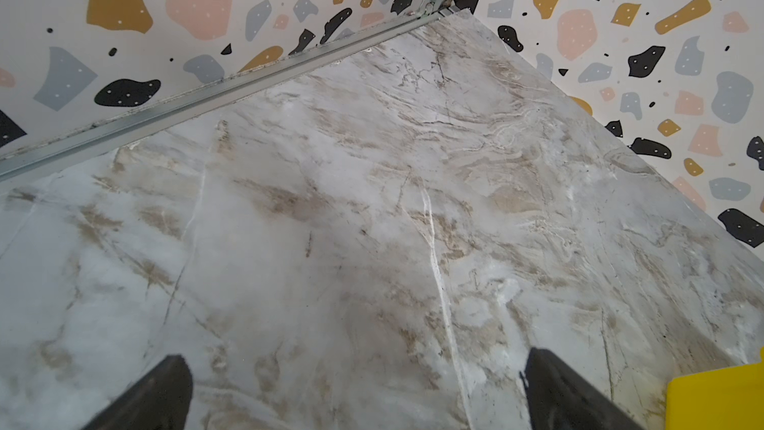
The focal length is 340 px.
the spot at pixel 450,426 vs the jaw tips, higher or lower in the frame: lower
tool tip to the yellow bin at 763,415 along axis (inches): 2
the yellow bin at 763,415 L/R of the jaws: right
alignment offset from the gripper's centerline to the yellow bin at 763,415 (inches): 9 right, 5 down
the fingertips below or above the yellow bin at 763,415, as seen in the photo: above
